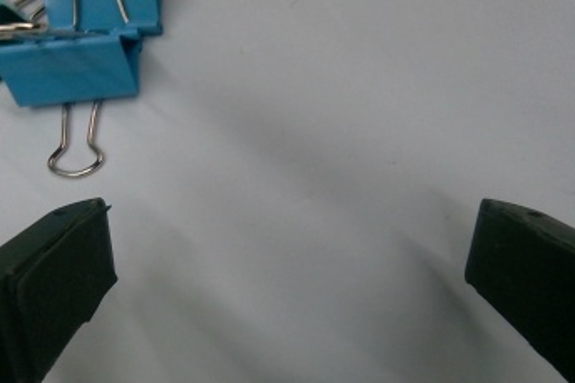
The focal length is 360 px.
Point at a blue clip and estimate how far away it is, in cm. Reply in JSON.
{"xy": [62, 19], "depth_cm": 13.1}
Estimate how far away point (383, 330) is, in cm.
9.9
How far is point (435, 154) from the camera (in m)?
0.118
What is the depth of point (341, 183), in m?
0.116
